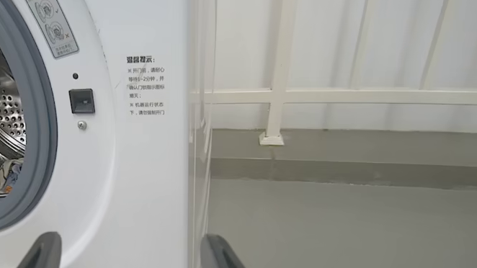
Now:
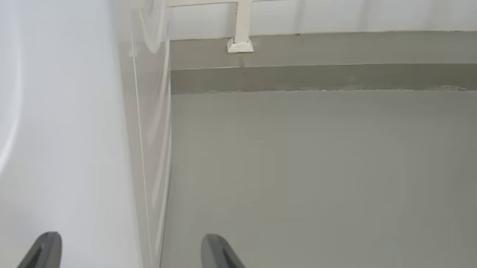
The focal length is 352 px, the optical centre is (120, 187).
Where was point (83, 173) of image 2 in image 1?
[146, 262]
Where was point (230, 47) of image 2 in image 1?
[262, 140]
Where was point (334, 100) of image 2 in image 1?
[362, 194]
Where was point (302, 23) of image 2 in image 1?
[330, 120]
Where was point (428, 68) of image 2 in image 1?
[453, 169]
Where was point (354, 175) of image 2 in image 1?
out of view
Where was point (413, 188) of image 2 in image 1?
out of view
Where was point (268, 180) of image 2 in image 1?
out of view
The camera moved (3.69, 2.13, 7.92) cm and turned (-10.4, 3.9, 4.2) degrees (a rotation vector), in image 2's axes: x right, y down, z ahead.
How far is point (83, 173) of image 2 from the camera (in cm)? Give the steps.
In image 1: (146, 262)
Lens distortion: small
Without the rotation = (146, 262) rotated by (10.4, -3.9, -4.2) degrees = (125, 196)
Parallax in x = 125 - 83 = 42 px
Pixels from centre = 125 - 120 = 5 px
Depth = (focal length * move right - pixels from centre * move ahead) / parallax = (352 * 3.69 - 5 * 7.92) / 42 = (1298.88 - 39.6) / 42 = 1259.28 / 42 = 30.0 cm
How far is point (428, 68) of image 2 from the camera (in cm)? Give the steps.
In image 1: (453, 169)
Lens distortion: too large to triangulate
Estimated depth: about 85.1 cm
